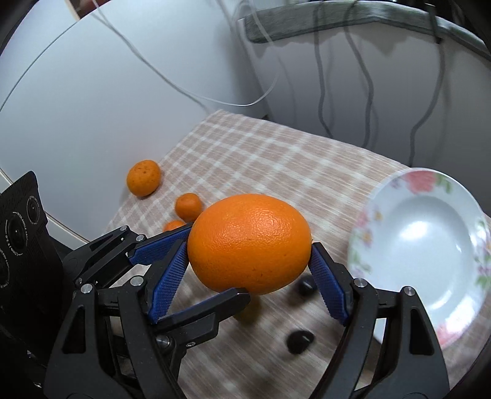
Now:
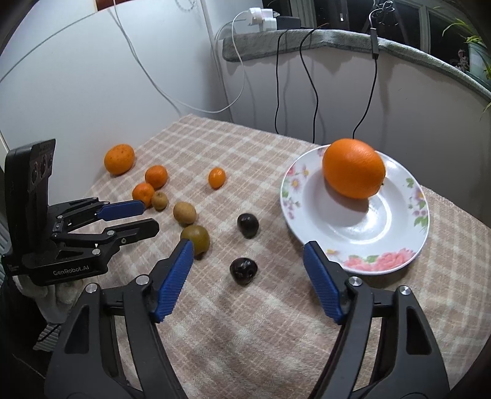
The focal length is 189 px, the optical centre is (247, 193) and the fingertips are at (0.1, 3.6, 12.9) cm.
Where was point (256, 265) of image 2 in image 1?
[314, 333]
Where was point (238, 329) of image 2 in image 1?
[289, 391]
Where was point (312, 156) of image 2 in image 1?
[386, 191]
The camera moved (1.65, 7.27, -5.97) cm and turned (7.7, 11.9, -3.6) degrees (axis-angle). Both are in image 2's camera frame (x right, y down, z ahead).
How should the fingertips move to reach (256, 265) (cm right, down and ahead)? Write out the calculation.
Same point in image 1: (314, 333)
Lens distortion: too large to triangulate
Depth ≈ 16.4 cm
Right of the camera ≈ 0.9 cm
Down from the camera ≈ 6.6 cm
Offset = (right, down, depth) − fingertips = (0.9, 6.6, 16.4) − (0.1, 3.6, 12.9) = (0.8, 3.0, 3.5) cm
Would the fingertips close on that exact spot? no
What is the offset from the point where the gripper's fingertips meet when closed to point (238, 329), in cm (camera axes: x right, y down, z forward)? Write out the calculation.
Same point in image 1: (289, 391)
Lens distortion: too large to triangulate
Depth ≈ 13.2 cm
Right of the camera ≈ -0.7 cm
Down from the camera ≈ 11.7 cm
Offset = (right, down, depth) − fingertips = (-0.7, 11.7, 13.2) − (0.1, 3.6, 12.9) = (-0.8, 8.1, 0.3) cm
Would the fingertips close on that exact spot? no
